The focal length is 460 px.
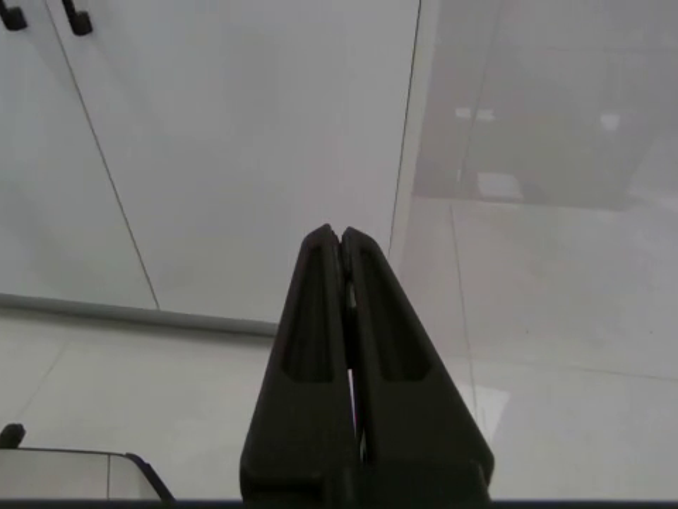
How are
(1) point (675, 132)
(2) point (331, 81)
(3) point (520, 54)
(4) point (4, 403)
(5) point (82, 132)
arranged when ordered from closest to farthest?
(2) point (331, 81) → (5) point (82, 132) → (4) point (4, 403) → (3) point (520, 54) → (1) point (675, 132)

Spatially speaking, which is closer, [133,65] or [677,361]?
[133,65]

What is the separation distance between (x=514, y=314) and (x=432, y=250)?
0.698 feet

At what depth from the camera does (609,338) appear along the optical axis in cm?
86.5

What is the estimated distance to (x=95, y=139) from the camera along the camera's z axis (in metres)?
0.550

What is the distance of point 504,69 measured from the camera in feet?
3.213

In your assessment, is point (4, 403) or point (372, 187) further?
point (4, 403)

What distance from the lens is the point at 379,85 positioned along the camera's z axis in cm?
45.8

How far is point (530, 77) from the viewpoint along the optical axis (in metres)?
0.992

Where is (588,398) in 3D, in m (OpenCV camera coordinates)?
(0.406, 0.234, 0.780)

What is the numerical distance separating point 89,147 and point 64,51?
0.119 metres

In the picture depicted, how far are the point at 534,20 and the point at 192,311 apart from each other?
2.769ft

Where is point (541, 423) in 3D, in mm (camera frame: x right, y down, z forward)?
(318, 266, 747)

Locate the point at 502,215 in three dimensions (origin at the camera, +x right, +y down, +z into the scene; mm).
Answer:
(374, -89, 1091)

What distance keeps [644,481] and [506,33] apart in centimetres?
80.6

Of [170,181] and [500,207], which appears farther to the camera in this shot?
[500,207]

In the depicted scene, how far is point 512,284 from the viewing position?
948mm

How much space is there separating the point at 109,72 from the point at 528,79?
2.760ft

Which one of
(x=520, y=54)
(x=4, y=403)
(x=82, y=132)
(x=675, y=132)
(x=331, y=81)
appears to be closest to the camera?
(x=331, y=81)

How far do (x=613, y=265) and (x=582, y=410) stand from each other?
367 mm

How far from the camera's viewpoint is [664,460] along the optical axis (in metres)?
0.712

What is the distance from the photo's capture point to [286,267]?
65.3 centimetres

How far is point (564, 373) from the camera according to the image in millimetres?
812
